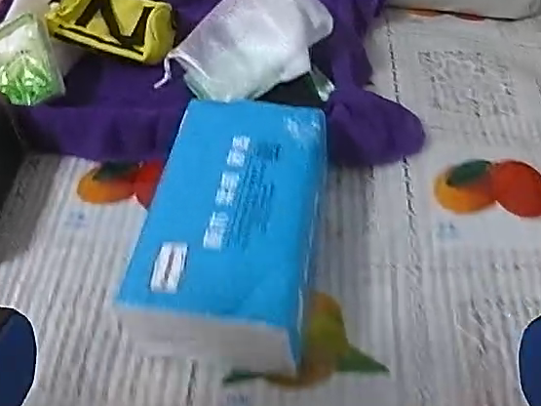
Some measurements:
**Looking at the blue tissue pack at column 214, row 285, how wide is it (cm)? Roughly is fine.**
about 9 cm

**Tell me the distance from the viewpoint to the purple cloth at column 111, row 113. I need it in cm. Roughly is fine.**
about 41 cm

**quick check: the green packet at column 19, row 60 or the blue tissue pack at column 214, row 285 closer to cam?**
the blue tissue pack

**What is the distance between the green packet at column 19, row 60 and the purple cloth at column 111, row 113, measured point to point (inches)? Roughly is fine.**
about 4 in

